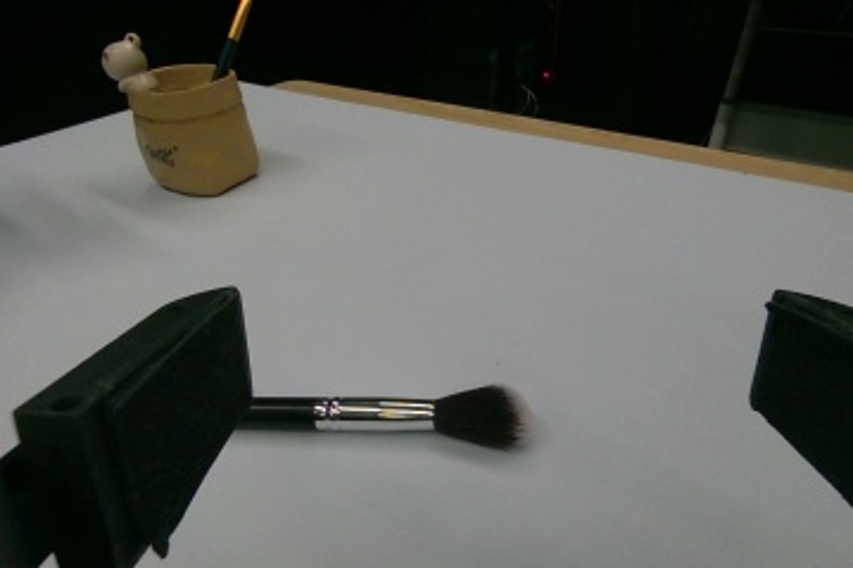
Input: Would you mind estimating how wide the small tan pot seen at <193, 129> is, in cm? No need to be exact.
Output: Roughly 8 centimeters
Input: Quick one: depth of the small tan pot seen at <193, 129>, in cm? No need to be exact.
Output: Roughly 35 centimeters
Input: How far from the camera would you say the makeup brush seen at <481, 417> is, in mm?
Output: Roughly 181 millimeters
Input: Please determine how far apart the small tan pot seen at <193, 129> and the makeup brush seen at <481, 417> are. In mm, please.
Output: Roughly 294 millimeters
